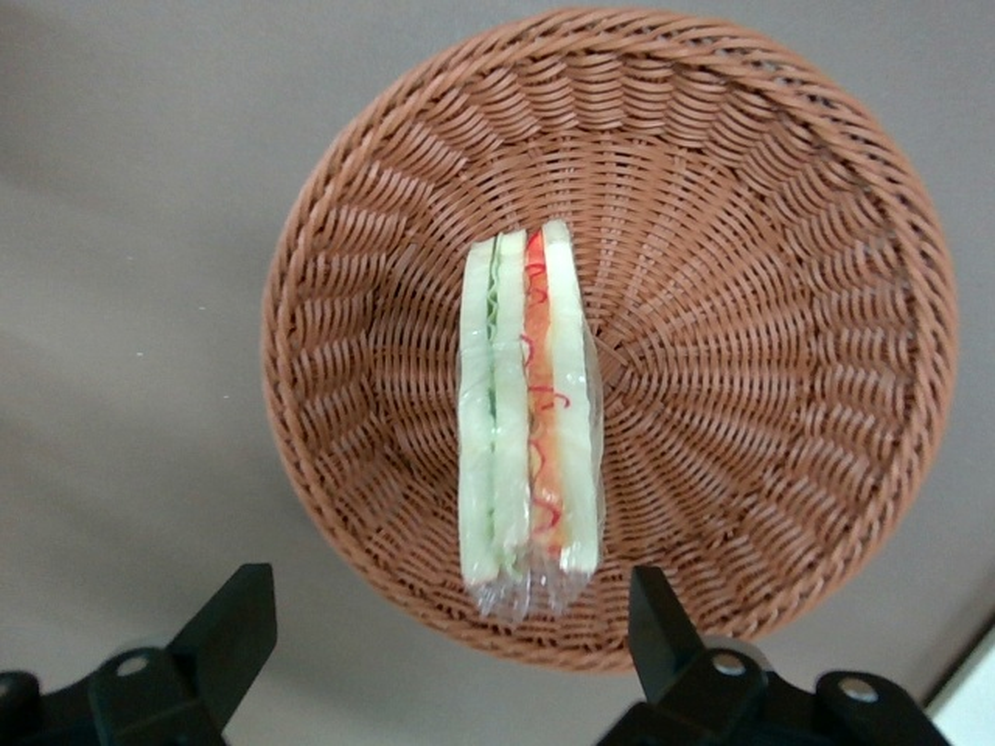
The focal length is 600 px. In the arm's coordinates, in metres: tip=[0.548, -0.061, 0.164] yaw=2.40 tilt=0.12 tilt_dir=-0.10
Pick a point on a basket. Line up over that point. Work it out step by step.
Basket: pixel (748, 341)
Where the gripper would land: (477, 506)
Offset right in the picture ≈ 0.117 m
Offset up in the picture ≈ 0.038 m
Picture right, in the arm's axes = (cos(yaw), sin(yaw)) = (cos(2.40), sin(2.40)) = (-0.737, 0.675)
Picture up, in the arm's axes = (-sin(yaw), cos(yaw)) = (-0.675, -0.737)
Move = offset right * picture right + offset up * picture up = 0.117 * (-0.737, 0.675) + 0.038 * (-0.675, -0.737) = (-0.112, 0.051) m
Target = tip + move = (0.548, -0.061) + (-0.112, 0.051) = (0.436, -0.010) m
Length of the move = sqrt((-0.112)^2 + 0.051^2) = 0.123 m
Already lined up (within 0.02 m)? 0.123 >= 0.02, so no
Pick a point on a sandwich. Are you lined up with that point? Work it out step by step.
Sandwich: pixel (527, 420)
Where the gripper would land: (477, 506)
Offset right in the picture ≈ 0.016 m
Offset up in the picture ≈ 0.027 m
Picture right, in the arm's axes = (cos(yaw), sin(yaw)) = (cos(2.40), sin(2.40)) = (-0.737, 0.675)
Picture up, in the arm's axes = (-sin(yaw), cos(yaw)) = (-0.675, -0.737)
Move = offset right * picture right + offset up * picture up = 0.016 * (-0.737, 0.675) + 0.027 * (-0.675, -0.737) = (-0.030, -0.009) m
Target = tip + move = (0.548, -0.061) + (-0.030, -0.009) = (0.518, -0.070) m
Length of the move = sqrt((-0.030)^2 + (-0.009)^2) = 0.031 m
Lined up (within 0.02 m)? 0.031 >= 0.02, so no
